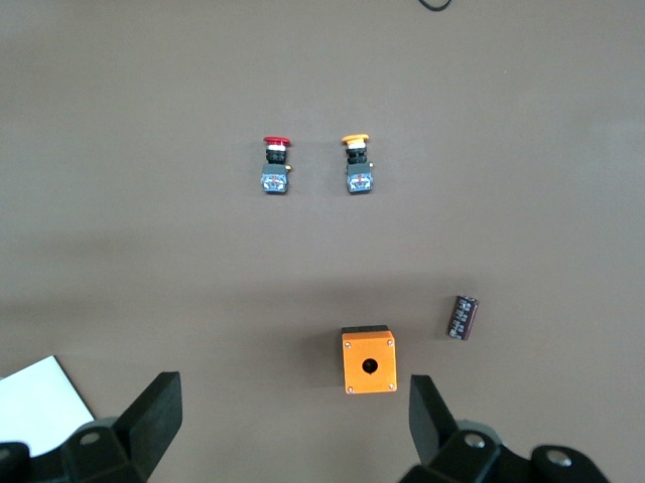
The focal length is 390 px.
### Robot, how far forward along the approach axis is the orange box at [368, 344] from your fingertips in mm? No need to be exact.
361 mm.

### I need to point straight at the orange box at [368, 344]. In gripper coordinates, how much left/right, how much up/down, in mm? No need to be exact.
Right 74 mm / down 123 mm.

